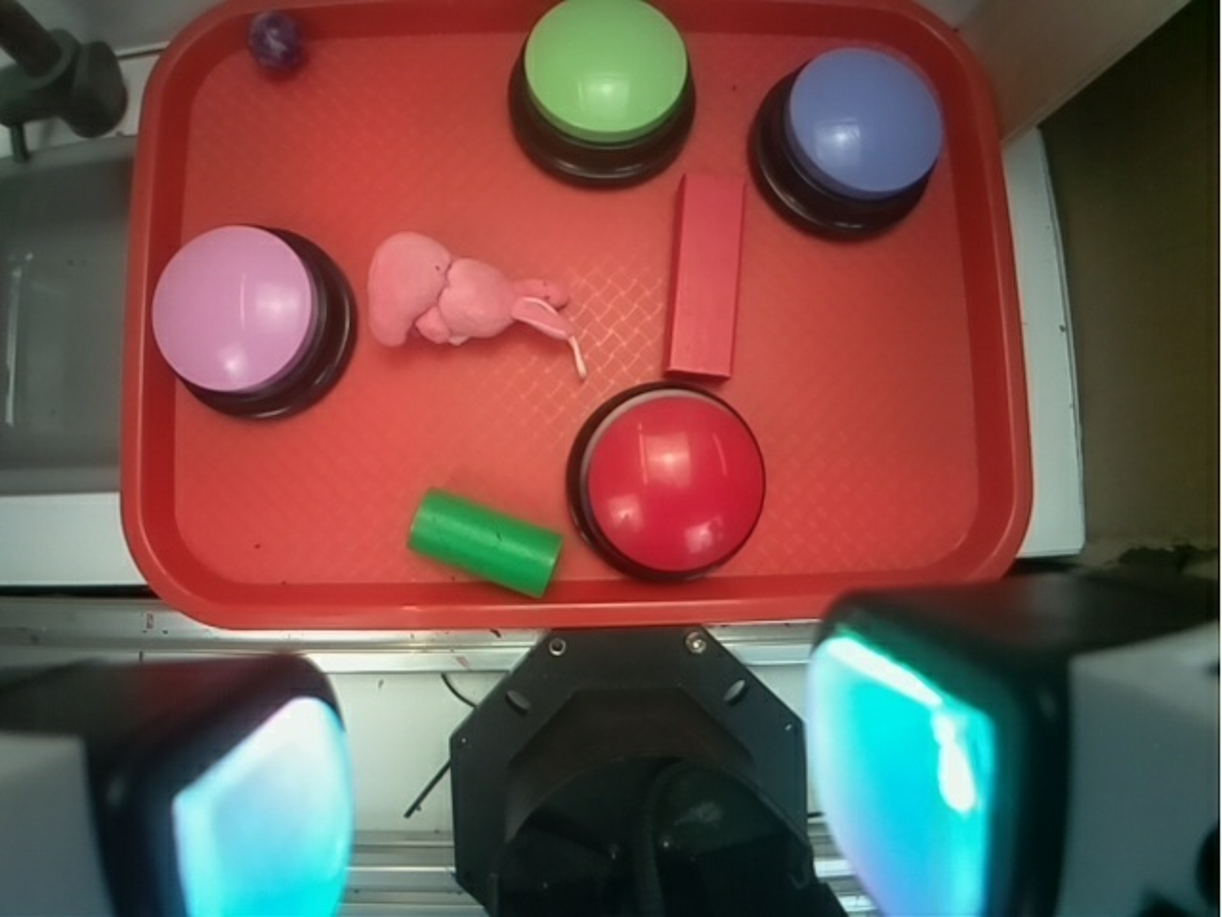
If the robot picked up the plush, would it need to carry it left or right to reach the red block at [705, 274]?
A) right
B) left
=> A) right
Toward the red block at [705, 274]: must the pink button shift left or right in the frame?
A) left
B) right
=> B) right
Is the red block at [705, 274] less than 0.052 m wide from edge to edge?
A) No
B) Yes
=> B) Yes
